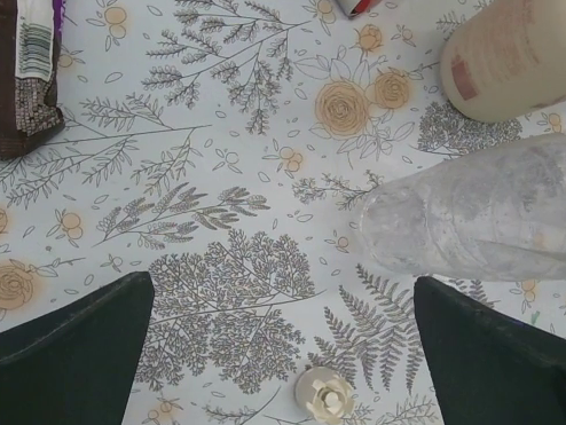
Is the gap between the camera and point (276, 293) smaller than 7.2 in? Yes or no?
no
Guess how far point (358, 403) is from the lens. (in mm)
308 mm
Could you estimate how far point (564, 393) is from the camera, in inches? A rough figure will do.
3 in
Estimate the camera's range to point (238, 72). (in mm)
301 mm
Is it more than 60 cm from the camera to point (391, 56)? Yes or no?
no
